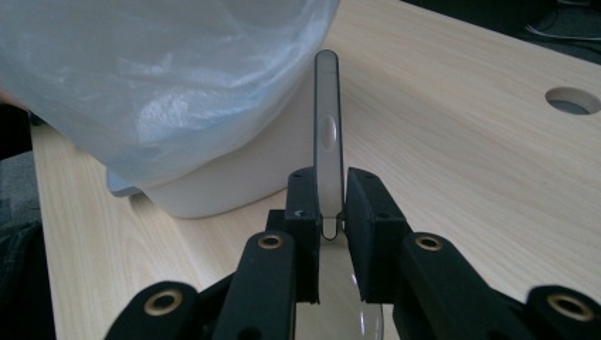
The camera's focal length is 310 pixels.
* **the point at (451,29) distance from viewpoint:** 44.9cm.
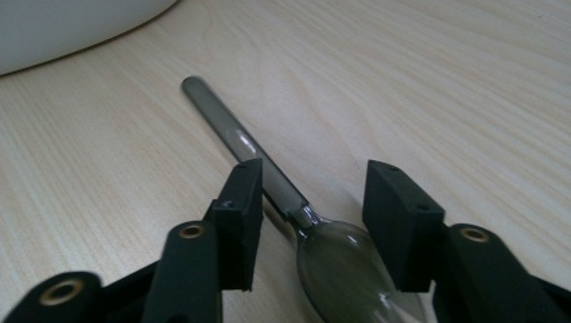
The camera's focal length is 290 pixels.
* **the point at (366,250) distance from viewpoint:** 8.3cm.
